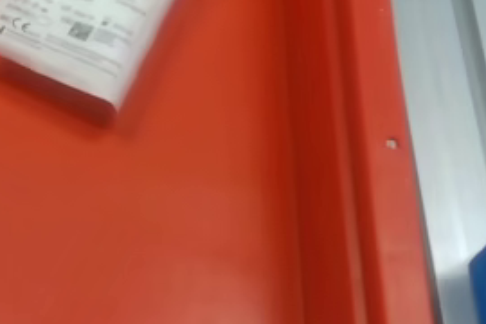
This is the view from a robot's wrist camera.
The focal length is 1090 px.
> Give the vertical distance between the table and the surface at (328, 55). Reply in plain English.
It's 6.1 cm up.
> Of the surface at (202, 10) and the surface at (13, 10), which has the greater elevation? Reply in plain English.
It's the surface at (13, 10).
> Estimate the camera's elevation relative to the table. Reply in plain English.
It's 38.6 cm up.
